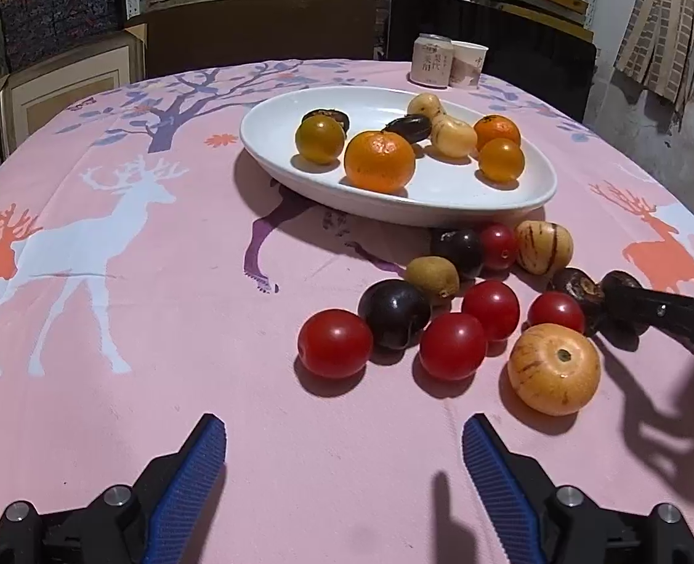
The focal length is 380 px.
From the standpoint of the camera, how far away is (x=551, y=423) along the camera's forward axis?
0.478ft

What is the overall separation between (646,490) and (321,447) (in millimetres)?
158

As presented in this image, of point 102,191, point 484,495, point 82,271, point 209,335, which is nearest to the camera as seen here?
point 484,495

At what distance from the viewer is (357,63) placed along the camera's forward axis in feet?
2.061

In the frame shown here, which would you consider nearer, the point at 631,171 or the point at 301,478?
the point at 301,478

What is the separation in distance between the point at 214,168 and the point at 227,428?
22.5 cm

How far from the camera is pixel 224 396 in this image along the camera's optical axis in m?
0.146

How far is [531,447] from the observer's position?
137mm

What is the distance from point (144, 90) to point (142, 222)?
43.3 centimetres

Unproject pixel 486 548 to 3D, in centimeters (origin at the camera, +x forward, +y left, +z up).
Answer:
(10.5, -5.2, -9.5)

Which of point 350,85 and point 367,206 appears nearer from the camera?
point 367,206

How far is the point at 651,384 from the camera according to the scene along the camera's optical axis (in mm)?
163

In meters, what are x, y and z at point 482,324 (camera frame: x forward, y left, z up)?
(0.165, -0.062, -0.018)

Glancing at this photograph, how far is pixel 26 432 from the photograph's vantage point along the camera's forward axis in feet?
0.373

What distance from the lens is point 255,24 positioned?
1099 mm

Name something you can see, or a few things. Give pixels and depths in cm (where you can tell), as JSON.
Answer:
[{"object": "deer-print cloth", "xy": [103, 287], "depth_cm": 18.3}, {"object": "pale orange fruit", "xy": [553, 369], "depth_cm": 13.6}, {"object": "white oval plate", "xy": [447, 198]}, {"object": "paper cup", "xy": [468, 68], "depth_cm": 55.2}]

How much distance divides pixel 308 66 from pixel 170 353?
0.594m

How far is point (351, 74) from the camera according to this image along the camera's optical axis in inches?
22.24
